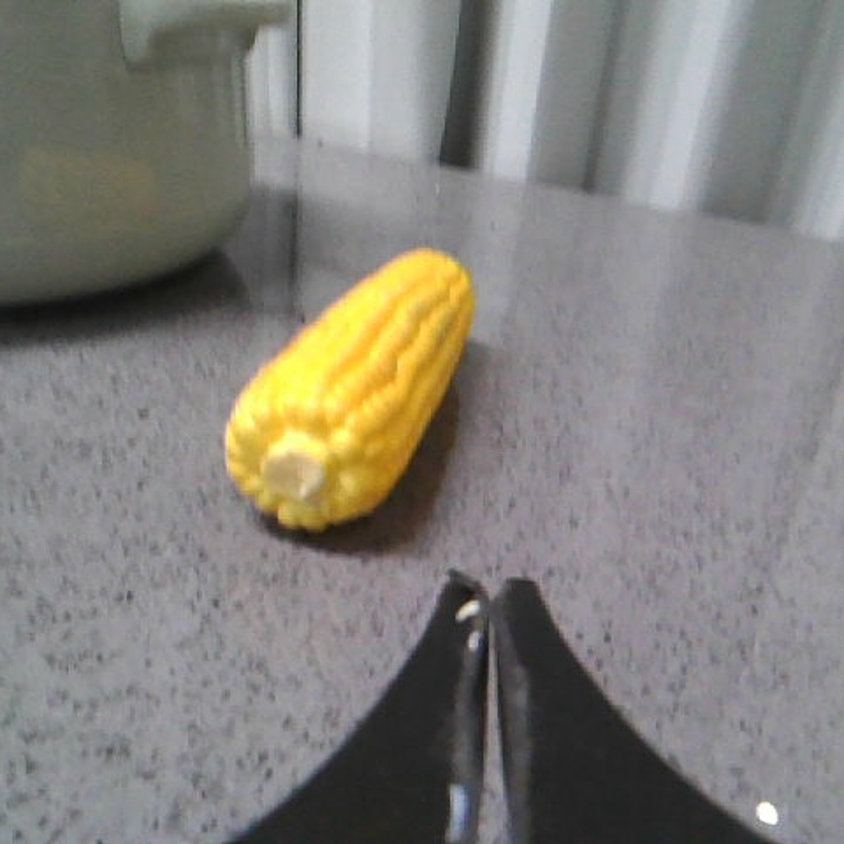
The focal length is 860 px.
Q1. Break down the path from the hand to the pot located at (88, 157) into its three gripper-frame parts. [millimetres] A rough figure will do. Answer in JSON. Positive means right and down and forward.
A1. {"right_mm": -141, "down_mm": -45, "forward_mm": 222}

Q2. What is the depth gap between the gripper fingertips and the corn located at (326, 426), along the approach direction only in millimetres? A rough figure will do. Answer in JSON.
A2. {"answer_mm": 110}

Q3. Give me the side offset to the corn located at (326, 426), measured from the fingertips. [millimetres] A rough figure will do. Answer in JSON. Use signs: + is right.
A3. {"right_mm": -43}

